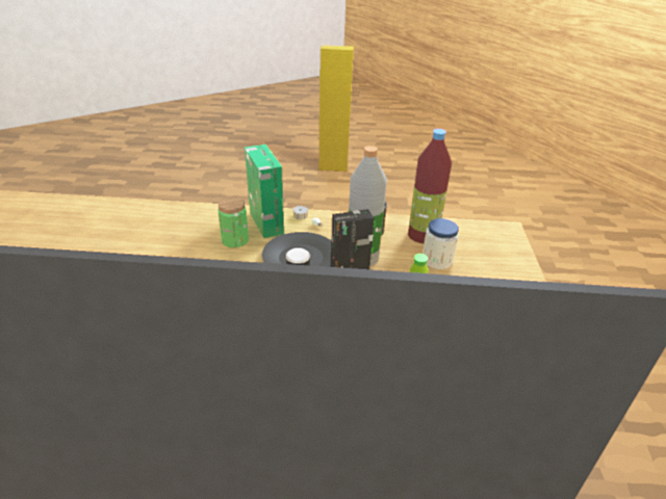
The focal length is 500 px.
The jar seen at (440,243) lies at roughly 124 cm from the camera.
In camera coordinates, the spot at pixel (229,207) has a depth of 128 cm.
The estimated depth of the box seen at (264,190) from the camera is 130 cm.
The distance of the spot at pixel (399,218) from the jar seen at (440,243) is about 27 cm.
